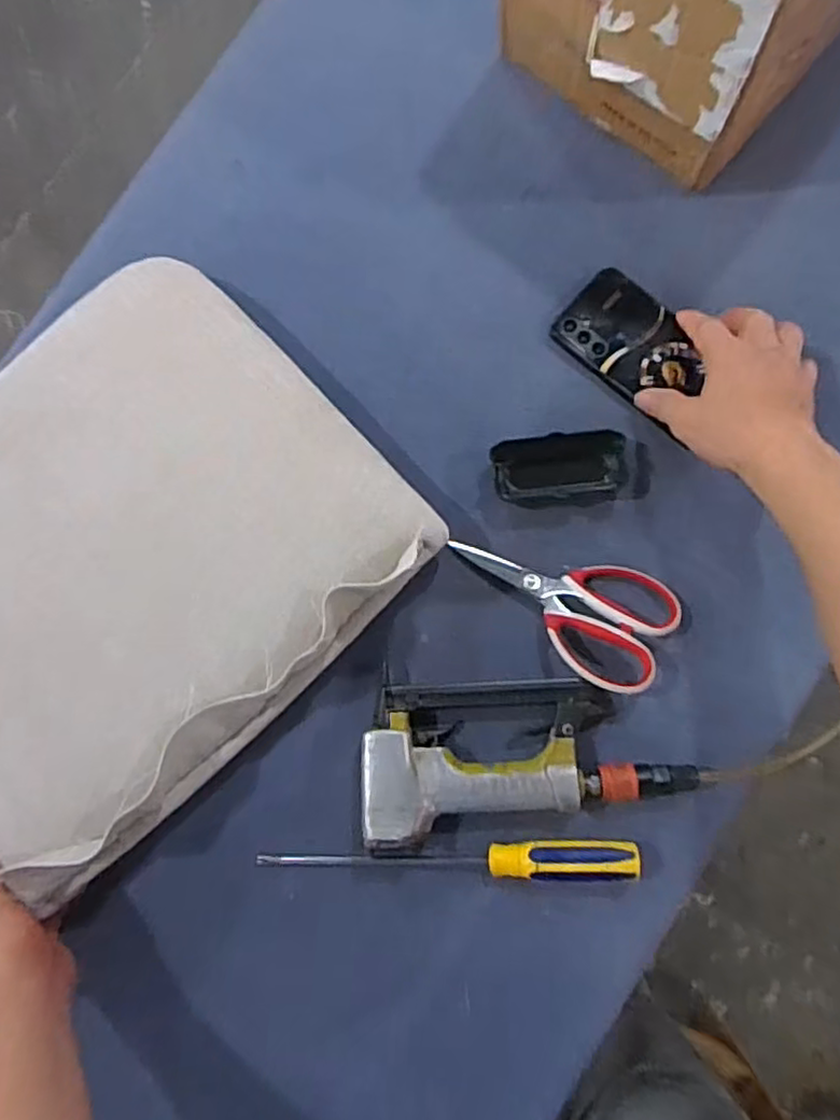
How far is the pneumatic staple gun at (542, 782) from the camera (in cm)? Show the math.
Opposite edges: (362, 840), (701, 773)
True size across the line of sight: about 26.9 cm
Size in the image = sqrt((701 - 362)^2 + (840 - 773)^2) = 346 px
Focal length: about 710 px
Depth = focal length * true size / size in the image = 710 * 26.9 / 346 = 55.2 cm
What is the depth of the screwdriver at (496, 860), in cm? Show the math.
Opposite edges: (255, 860), (643, 860)
True size across the line of sight: about 30.4 cm
Size in the image = 643 - 255 = 388 px
Depth = focal length * true size / size in the image = 710 * 30.4 / 388 = 55.6 cm
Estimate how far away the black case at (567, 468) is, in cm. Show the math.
Opposite edges: (493, 475), (628, 466)
True size across the line of sight: about 11.2 cm
Size in the image = sqrt((628 - 493)^2 + (475 - 466)^2) = 135 px
Depth = focal length * true size / size in the image = 710 * 11.2 / 135 = 58.9 cm
